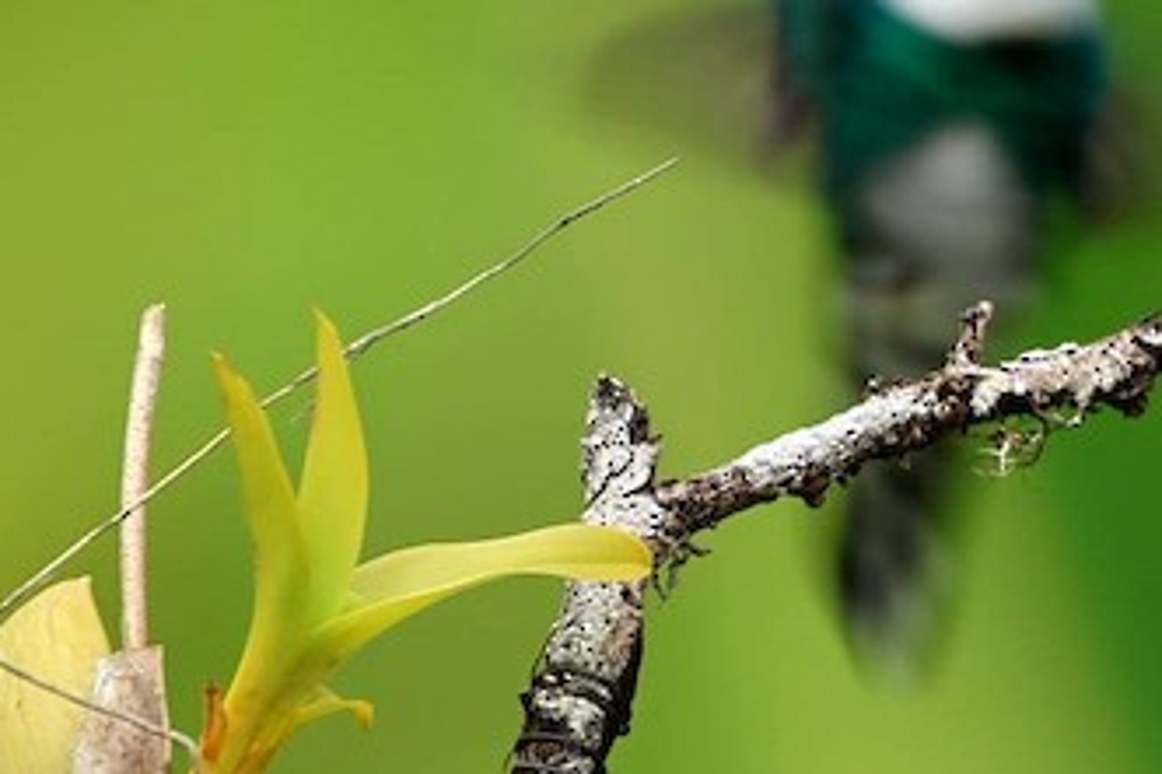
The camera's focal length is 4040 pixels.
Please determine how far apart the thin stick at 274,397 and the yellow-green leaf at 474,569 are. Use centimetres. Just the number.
2.9
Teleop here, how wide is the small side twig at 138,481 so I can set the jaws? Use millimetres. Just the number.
3
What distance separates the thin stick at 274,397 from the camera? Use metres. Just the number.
0.372
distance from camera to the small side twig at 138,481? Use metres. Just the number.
0.385
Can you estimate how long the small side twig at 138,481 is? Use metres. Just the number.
0.032
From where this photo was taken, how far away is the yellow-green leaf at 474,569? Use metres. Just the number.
0.356
